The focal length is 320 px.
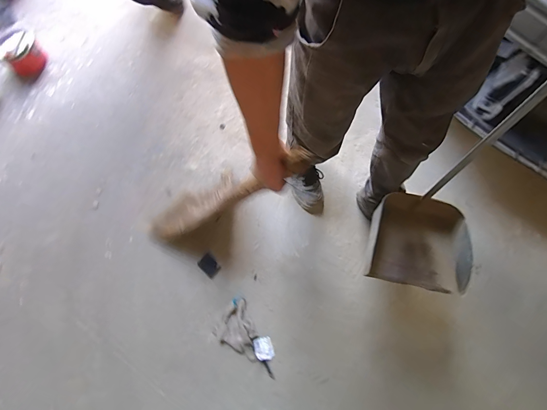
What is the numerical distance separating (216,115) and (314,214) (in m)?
0.560

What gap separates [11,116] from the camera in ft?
4.161

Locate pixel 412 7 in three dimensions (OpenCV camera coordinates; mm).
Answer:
(188, -268, 428)

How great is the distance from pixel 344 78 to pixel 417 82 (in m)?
0.152

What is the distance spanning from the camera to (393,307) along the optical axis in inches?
41.40

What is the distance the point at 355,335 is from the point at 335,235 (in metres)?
0.336

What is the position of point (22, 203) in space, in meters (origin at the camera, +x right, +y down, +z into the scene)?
(-0.930, -0.006, 1.171)

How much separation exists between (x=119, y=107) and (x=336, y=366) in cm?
125.6

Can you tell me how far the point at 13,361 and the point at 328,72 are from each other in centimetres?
124.4

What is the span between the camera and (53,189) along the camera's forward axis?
1177 mm

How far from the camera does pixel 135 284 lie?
107.2cm

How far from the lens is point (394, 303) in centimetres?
105.5

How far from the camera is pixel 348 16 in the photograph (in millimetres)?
439

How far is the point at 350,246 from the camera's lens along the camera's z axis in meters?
1.111

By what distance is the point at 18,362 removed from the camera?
3.260 ft

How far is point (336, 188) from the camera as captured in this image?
3.896ft

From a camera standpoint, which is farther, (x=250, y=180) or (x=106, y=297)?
(x=106, y=297)

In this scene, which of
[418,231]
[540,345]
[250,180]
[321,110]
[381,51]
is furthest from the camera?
[540,345]

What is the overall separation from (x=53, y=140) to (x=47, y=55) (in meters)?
0.404

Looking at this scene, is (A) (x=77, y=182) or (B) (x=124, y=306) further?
(A) (x=77, y=182)

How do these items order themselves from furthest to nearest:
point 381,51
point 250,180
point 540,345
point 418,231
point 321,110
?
point 540,345, point 418,231, point 250,180, point 321,110, point 381,51

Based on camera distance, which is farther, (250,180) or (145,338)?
(145,338)

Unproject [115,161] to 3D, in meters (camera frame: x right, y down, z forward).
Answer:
(-0.607, -0.166, 1.218)
